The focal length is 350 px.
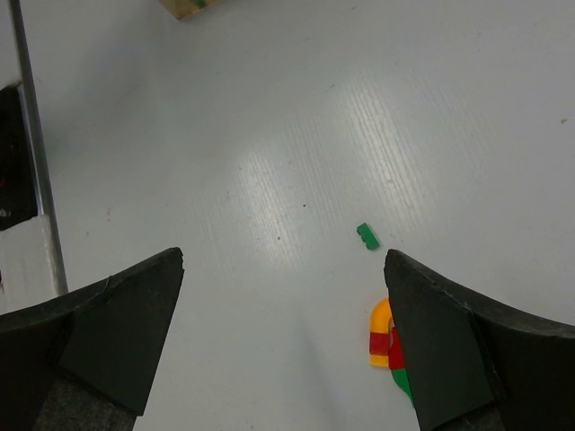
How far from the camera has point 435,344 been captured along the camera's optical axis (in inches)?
3.76

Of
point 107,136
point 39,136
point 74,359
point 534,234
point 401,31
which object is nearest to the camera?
point 74,359

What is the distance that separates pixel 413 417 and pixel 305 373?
0.327 ft

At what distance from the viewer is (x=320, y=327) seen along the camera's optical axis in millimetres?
332

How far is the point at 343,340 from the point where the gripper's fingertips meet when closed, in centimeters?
20.7

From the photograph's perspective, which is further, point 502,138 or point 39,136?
point 39,136

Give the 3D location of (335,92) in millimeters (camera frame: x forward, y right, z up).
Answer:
(358, 42, 122)

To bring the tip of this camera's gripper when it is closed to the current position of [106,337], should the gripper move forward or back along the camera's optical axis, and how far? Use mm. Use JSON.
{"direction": "back", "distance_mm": 58}

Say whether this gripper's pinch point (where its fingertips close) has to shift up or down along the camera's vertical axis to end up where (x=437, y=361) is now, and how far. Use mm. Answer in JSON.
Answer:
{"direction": "down", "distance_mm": 21}

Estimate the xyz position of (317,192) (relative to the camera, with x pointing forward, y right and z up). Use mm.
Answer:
(350, 23, 21)

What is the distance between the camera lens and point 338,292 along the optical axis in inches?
13.02

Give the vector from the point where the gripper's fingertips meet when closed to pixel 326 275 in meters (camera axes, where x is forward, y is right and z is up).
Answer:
(0.187, 0.036, -0.040)

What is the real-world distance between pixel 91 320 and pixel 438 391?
91 millimetres

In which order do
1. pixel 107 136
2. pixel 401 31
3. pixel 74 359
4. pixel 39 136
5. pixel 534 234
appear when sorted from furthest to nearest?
pixel 39 136 → pixel 107 136 → pixel 401 31 → pixel 534 234 → pixel 74 359

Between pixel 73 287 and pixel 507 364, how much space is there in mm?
483

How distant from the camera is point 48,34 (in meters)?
0.50

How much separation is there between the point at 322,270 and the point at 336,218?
0.05 m

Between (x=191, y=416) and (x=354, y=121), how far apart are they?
1.121ft

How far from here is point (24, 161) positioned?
46.8 cm

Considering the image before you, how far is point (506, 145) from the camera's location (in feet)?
1.00

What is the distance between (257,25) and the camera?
0.40m

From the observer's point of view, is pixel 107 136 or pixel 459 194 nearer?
pixel 459 194

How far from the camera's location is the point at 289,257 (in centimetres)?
35.0

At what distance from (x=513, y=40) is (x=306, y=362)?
349 mm

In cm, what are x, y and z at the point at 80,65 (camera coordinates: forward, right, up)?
(47.5, -29.2, 20.2)

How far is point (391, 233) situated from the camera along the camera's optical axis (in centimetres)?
32.3
